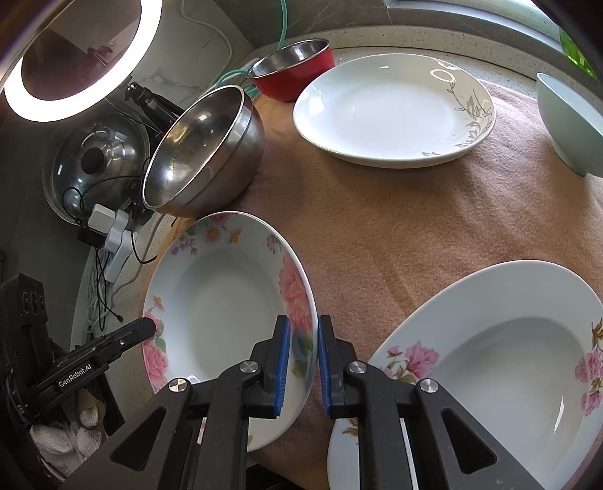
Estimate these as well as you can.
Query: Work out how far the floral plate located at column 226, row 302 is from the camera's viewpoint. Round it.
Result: 18 cm.
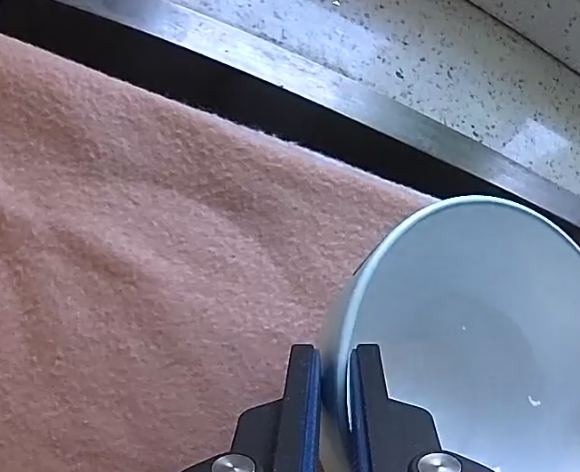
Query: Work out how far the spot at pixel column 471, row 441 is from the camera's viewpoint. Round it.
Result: 16 cm.
